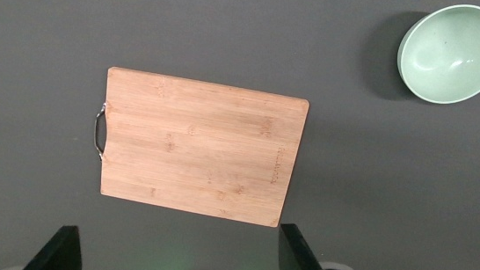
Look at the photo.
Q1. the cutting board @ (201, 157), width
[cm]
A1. Around 32.6 cm, I'd say.

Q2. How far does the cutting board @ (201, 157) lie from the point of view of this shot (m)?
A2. Roughly 0.588 m from the viewpoint.

